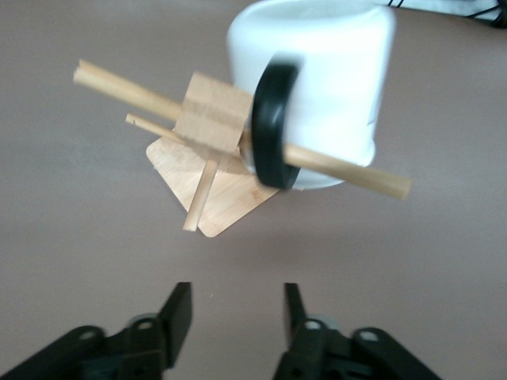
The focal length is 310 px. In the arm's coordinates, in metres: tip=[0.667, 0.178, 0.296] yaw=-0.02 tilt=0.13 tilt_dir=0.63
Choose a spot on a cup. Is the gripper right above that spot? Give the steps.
Cup: pixel (337, 39)
Spot straight below the gripper: (229, 232)
Offset right in the image ≈ 0.045 m
Offset up in the image ≈ 0.130 m
Image right, in the arm's axes = (cos(yaw), sin(yaw)) = (cos(-0.02), sin(-0.02)) = (1.000, -0.020)
Image up, in the arm's axes = (-sin(yaw), cos(yaw)) = (0.020, 1.000)
Move = offset right × image right + offset up × image up = 0.045 × (1.000, -0.020) + 0.130 × (0.020, 1.000) = (0.048, 0.129) m
New position = tip + move = (0.667, 0.178) + (0.048, 0.129) = (0.715, 0.307) m
Length of the move = √(0.048² + 0.129²) = 0.138 m
Lined up (within 0.02 m)? 0.138 ≥ 0.02, so no
